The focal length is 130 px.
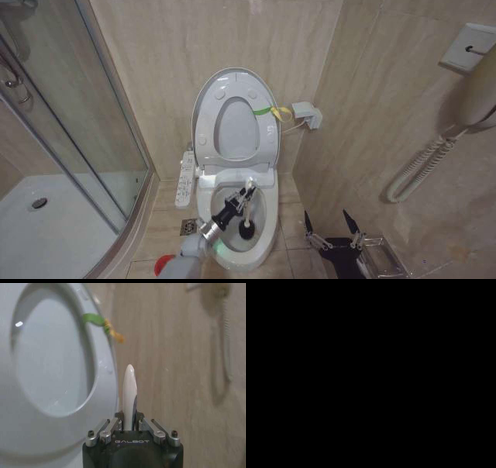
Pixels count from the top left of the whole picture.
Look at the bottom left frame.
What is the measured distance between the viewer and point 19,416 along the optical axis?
22.8 centimetres

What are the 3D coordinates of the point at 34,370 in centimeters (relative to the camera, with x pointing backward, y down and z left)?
(-31.1, -0.8, 22.3)

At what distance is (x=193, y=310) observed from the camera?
64.1 cm

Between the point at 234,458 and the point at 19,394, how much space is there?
670 millimetres

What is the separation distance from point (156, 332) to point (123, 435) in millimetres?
685

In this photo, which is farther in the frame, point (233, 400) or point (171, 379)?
point (171, 379)

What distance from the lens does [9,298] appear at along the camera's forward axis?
0.238 meters

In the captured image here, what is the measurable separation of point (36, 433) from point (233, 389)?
66.2 cm

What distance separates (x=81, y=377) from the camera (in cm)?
41.3

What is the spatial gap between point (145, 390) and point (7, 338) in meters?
0.611

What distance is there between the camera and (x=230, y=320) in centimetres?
52.6

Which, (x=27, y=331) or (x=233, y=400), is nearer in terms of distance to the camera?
(x=27, y=331)

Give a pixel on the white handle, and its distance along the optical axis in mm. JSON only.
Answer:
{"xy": [129, 394], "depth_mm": 195}

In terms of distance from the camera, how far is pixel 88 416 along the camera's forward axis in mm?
346

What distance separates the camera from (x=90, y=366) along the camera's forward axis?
1.382 feet

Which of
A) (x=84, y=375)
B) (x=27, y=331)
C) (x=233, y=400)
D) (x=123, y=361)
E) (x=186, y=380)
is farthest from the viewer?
(x=123, y=361)

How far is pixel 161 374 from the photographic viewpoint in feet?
2.240

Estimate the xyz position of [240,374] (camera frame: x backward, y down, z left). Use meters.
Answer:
(-0.490, -0.001, -0.459)
